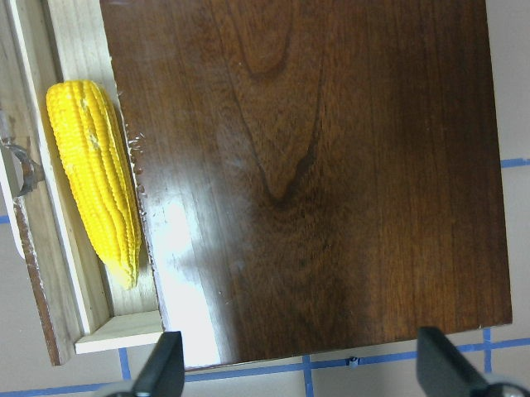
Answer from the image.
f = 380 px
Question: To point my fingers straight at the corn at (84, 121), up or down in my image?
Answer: Up, in the image.

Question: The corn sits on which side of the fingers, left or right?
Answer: Confirmed: left.

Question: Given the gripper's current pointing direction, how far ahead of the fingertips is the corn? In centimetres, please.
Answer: About 15.9 centimetres, forward only.

